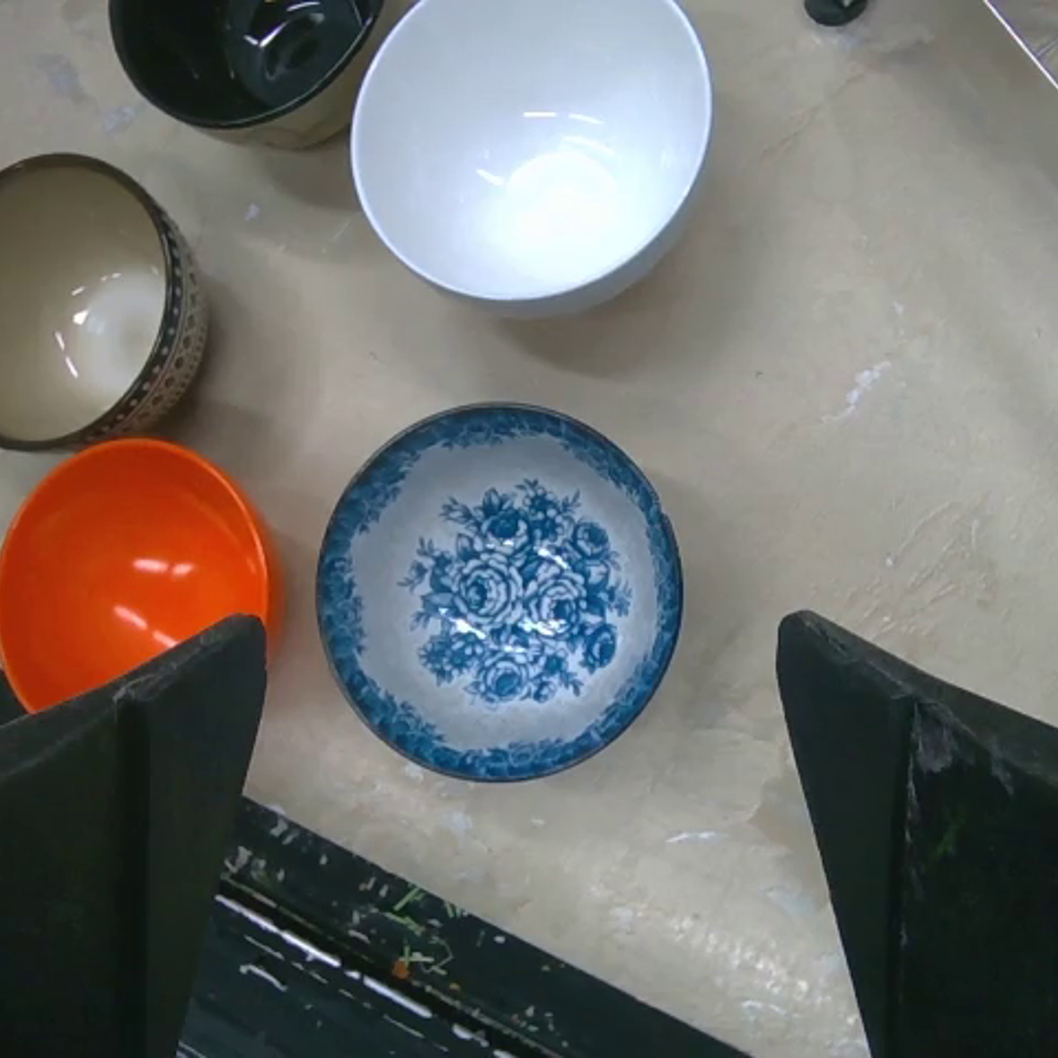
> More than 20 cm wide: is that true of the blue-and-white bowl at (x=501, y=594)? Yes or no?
no
